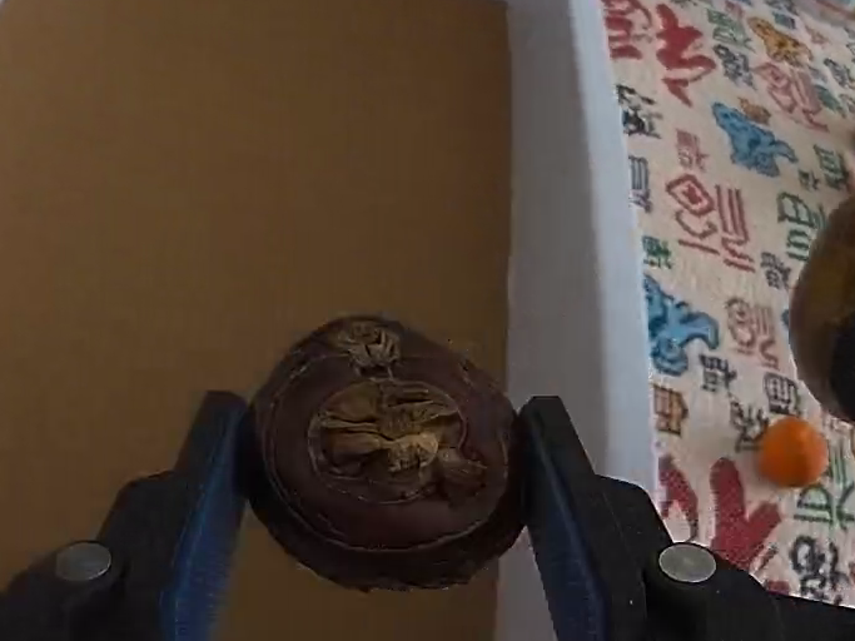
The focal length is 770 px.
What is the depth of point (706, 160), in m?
0.419
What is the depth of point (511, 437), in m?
0.108
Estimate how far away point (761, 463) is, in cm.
29.1
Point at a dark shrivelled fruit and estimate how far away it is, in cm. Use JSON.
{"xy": [384, 441], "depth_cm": 10.1}
